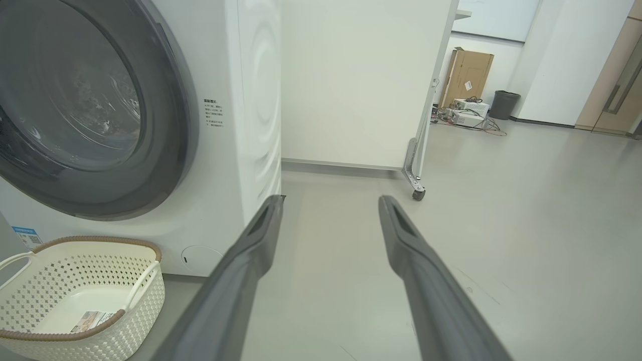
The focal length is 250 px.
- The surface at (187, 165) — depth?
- Approx. 409 mm.
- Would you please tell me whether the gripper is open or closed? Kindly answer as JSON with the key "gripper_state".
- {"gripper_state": "open"}
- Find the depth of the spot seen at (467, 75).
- Approx. 2640 mm.
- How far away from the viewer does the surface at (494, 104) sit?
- Approx. 2592 mm.
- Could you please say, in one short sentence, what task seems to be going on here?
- It seems to be a laundry task, with the robot near a front-loading washing machine and a laundry basket.
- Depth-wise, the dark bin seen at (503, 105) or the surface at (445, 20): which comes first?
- The surface at (445, 20).
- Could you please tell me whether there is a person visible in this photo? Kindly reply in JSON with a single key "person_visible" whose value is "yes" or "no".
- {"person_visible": "no"}
